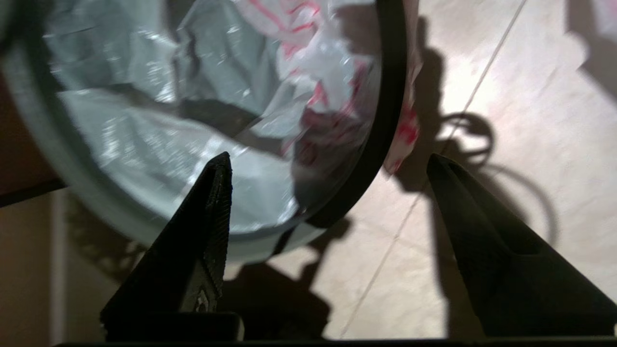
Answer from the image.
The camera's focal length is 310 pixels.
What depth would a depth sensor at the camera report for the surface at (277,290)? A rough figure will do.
59 cm
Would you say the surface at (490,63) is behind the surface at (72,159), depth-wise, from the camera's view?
yes
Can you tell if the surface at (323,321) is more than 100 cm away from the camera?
no
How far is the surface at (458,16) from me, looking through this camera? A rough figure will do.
37 cm
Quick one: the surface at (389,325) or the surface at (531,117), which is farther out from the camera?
the surface at (389,325)
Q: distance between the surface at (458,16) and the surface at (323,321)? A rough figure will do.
53 cm
